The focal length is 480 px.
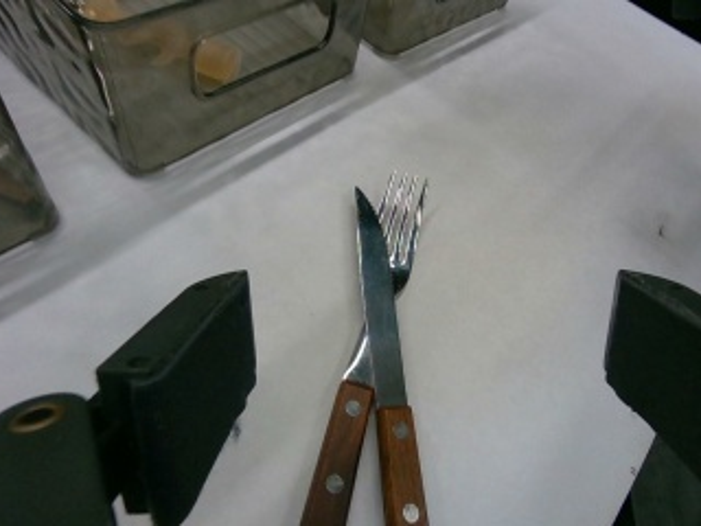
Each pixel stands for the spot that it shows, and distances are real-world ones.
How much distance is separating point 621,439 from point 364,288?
0.130 m

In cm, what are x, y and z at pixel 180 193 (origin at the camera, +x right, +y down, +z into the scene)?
(-7.8, -3.2, 22.8)

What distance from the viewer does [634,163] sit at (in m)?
0.300

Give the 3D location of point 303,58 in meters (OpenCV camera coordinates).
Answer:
(-0.024, -0.106, 0.249)

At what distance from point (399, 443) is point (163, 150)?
16.4cm

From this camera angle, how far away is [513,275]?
0.234 metres

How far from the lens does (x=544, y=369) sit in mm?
208

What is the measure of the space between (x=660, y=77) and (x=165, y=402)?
1.461 feet

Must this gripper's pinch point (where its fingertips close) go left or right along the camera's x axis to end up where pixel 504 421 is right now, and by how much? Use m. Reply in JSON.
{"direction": "right", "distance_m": 0.044}

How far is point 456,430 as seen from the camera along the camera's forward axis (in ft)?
0.615

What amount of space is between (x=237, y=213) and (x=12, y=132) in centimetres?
8.7

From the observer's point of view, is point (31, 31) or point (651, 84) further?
point (651, 84)

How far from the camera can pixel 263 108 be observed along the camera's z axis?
10.02 inches

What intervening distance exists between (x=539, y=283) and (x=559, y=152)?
0.351 feet

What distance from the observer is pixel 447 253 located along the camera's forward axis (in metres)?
0.234

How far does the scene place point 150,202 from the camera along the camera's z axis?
0.728 feet

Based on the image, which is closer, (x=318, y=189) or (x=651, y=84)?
(x=318, y=189)

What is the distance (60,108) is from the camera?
0.241 m

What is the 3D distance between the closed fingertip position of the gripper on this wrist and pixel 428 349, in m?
0.098

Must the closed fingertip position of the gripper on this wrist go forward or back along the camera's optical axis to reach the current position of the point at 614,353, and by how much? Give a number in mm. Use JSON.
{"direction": "back", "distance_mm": 21}

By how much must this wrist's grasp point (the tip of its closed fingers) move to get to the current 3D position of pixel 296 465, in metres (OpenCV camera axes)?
(-0.039, 0.065, 0.060)

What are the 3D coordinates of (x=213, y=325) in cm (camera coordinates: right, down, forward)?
(-2.3, 1.1, 8.2)

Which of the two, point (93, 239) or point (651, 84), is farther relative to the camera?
point (651, 84)

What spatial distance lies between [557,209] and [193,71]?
0.200 m

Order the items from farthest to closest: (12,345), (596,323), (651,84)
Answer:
(651,84) → (596,323) → (12,345)

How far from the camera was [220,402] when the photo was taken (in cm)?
8.5

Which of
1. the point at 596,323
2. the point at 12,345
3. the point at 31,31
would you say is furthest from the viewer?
the point at 596,323
